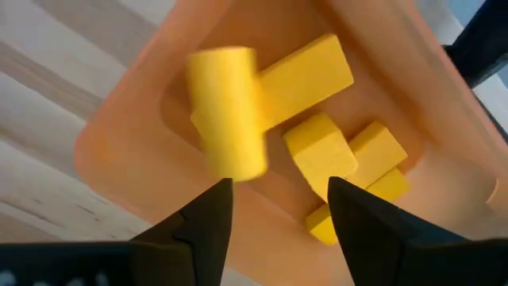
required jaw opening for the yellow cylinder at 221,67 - 3 cm.
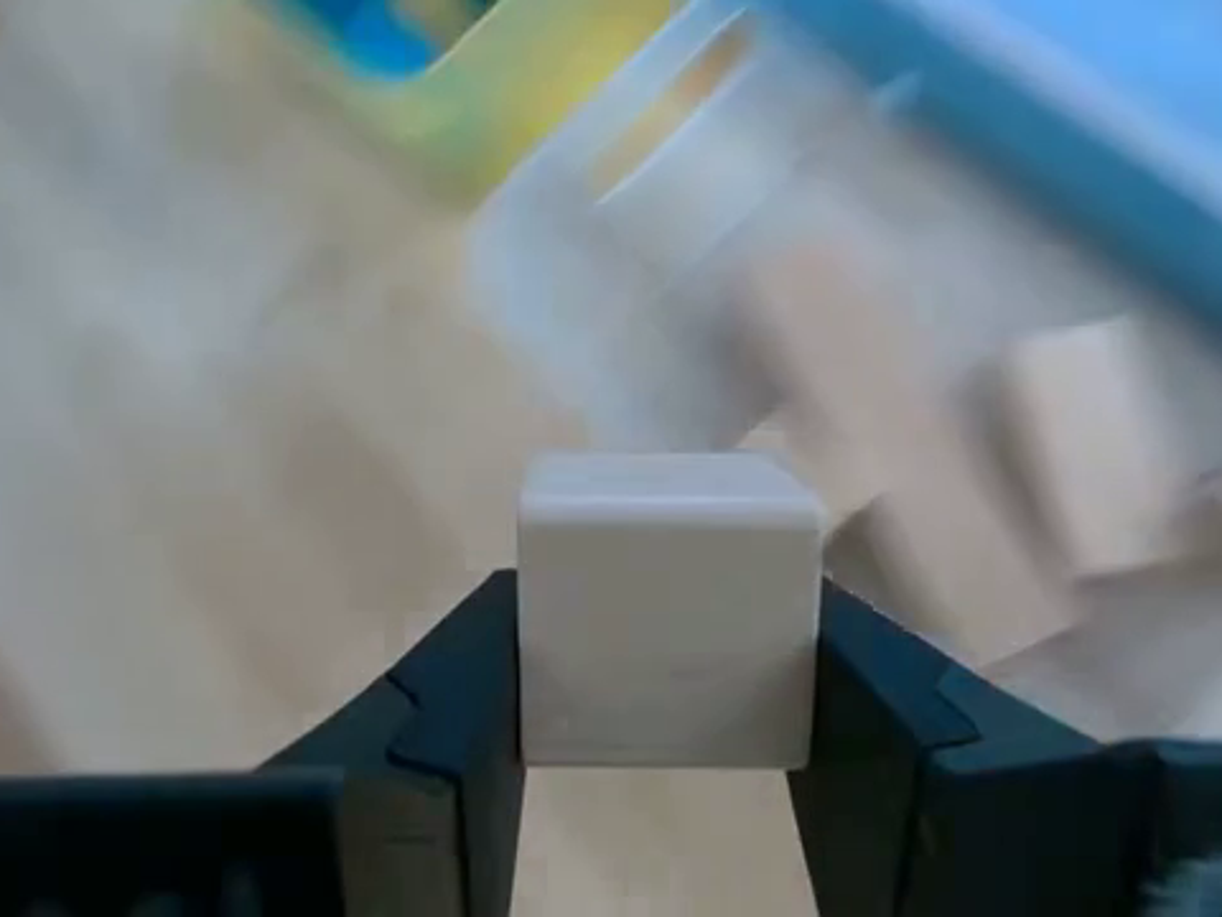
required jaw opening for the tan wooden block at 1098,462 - 4 cm.
